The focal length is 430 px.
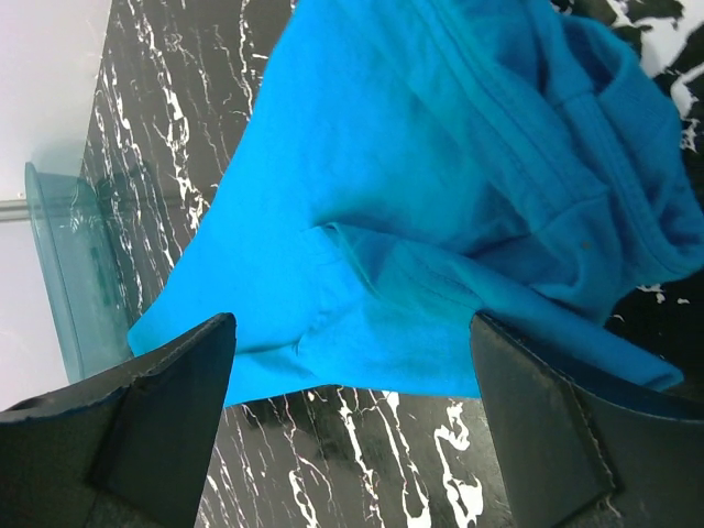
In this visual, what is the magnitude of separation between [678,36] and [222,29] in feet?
0.878

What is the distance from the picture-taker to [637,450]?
0.062 meters

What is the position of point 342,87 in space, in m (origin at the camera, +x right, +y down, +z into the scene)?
(-0.005, -0.070, 0.166)

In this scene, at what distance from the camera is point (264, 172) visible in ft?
0.761

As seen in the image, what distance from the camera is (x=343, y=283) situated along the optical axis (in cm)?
20.5

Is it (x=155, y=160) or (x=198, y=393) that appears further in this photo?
(x=155, y=160)

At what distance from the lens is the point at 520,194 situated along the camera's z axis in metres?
0.105

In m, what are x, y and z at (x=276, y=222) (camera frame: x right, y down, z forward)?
(-0.045, -0.026, 0.241)

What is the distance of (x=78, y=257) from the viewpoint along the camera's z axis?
2.224 feet

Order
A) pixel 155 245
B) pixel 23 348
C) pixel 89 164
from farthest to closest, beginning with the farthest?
pixel 23 348 → pixel 89 164 → pixel 155 245

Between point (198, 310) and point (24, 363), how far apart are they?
54.8cm

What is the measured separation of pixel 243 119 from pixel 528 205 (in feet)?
0.767

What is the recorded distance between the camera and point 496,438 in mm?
126

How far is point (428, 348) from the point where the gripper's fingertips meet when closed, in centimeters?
3.8

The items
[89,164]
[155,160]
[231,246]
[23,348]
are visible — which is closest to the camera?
[231,246]

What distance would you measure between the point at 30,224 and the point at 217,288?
660mm

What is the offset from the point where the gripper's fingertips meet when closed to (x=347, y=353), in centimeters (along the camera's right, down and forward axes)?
(-0.3, 2.0, 5.3)

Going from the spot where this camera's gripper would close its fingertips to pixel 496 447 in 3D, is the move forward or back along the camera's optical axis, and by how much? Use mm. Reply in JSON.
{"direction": "back", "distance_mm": 23}

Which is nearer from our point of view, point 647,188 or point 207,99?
point 647,188

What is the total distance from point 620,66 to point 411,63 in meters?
0.052

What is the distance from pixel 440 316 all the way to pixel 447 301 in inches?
0.41

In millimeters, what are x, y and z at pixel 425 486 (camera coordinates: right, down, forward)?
(35, 110, 216)

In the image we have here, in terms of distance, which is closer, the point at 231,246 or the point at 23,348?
the point at 231,246

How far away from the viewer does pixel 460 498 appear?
7.83 inches

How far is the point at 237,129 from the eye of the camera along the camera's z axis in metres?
0.297

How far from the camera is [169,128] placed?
39.1 centimetres

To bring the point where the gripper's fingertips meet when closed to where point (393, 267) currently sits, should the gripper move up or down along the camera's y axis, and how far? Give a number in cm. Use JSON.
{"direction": "up", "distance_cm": 2.0}
